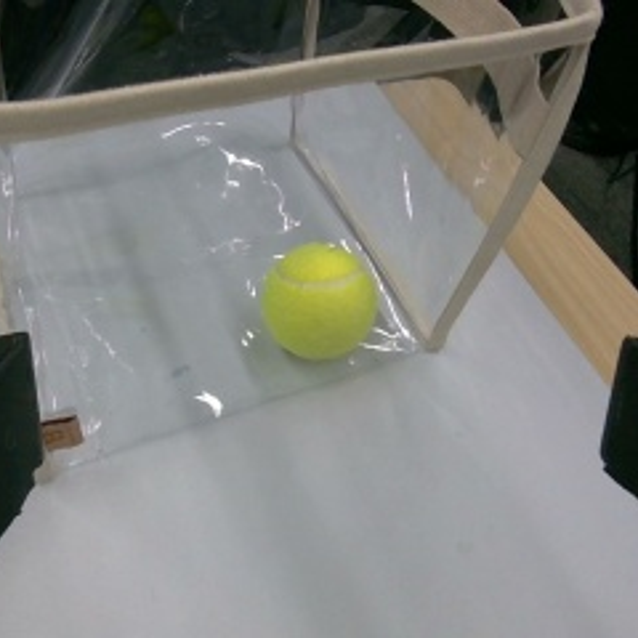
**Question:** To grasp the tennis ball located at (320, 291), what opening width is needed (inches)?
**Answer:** I'd say 2.4in.

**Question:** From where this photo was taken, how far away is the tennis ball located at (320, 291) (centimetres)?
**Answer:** Close to 30.6cm.

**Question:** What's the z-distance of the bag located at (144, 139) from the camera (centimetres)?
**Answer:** 44.2cm or so.

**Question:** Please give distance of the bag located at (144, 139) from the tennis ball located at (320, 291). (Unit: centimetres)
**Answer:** Looks like 22.0cm.

